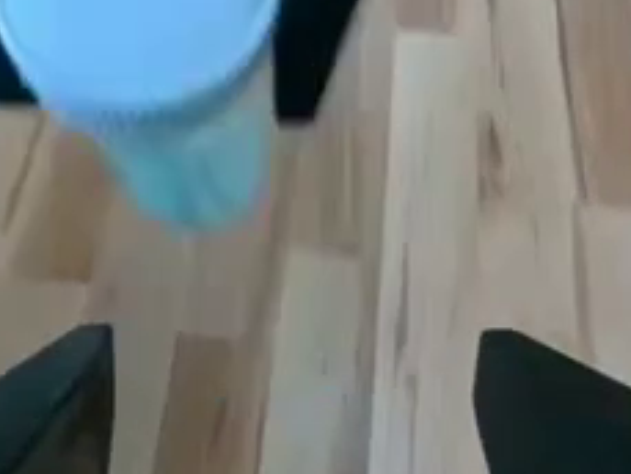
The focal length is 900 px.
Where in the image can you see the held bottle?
[141, 4]

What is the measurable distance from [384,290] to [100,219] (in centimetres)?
13.9

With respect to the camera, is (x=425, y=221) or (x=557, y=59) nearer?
(x=425, y=221)

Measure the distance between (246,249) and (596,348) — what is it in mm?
162

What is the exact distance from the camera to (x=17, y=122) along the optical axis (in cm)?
44.8

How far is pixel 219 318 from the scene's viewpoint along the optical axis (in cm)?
40.1

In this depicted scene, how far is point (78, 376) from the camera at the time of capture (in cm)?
8.7

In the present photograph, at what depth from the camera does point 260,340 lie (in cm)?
39.7

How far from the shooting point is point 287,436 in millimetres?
377

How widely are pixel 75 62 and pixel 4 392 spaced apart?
1.27 inches

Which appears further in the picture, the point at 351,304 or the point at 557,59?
the point at 557,59

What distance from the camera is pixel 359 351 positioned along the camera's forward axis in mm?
398

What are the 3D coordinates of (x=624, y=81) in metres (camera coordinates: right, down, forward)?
(0.161, -0.082, 0.484)

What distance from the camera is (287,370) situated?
0.391 meters

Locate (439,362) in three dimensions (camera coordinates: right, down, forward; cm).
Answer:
(5.3, 5.5, 39.8)

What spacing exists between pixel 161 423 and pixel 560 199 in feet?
0.717

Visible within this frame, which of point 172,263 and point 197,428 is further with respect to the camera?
point 172,263

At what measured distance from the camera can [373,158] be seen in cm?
45.0
